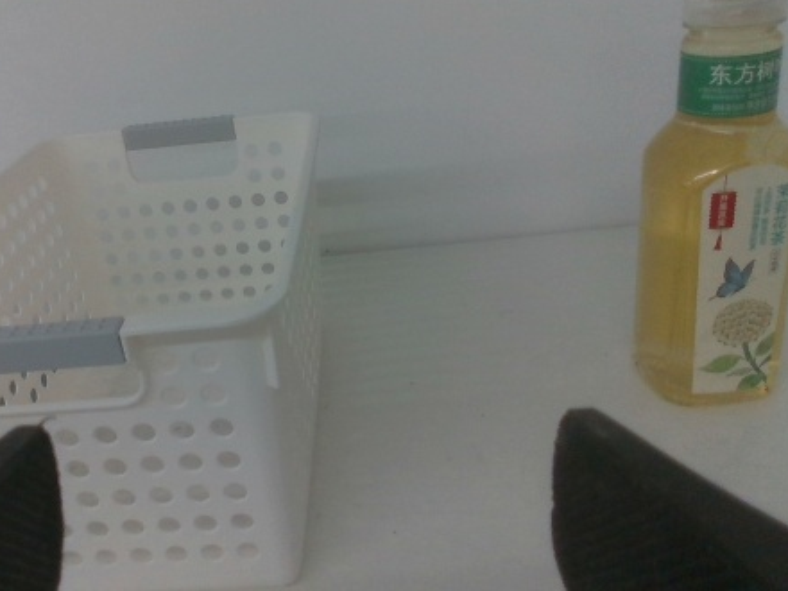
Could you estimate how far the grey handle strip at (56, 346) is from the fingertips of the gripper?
The separation between the fingertips and the grey handle strip at (56, 346) measures 16.7 centimeters.
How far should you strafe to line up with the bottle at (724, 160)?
Compared with the fingertips, the bottle at (724, 160) sits off to the side by 18.9 centimeters to the right.
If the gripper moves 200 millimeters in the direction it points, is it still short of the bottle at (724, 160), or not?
Yes.
